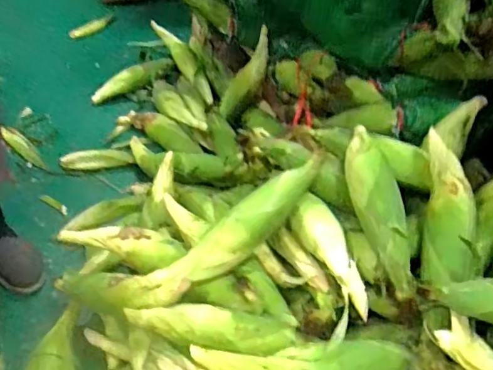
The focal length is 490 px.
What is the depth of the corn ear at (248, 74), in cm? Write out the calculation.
Endpoints: (268, 29), (220, 113)
Actual span ≈ 26.2 cm
Span in the image = √((268 - 220)² + (113 - 29)²) = 97 px
Distance from the camera = focal length × actual span / span in the image = 490 × 26.2 / 97 = 132.4 cm
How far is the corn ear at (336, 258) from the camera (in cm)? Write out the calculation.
Endpoints: (297, 204), (368, 312)
Actual span ≈ 20.1 cm
Span in the image = √((368 - 297)² + (312 - 204)²) = 129 px
Distance from the camera = focal length × actual span / span in the image = 490 × 20.1 / 129 = 76.3 cm
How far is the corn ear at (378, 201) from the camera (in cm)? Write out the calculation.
Endpoints: (354, 127), (410, 299)
Actual span ≈ 27.7 cm
Span in the image = √((410 - 354)² + (299 - 127)²) = 181 px
Distance from the camera = focal length × actual span / span in the image = 490 × 27.7 / 181 = 75.0 cm
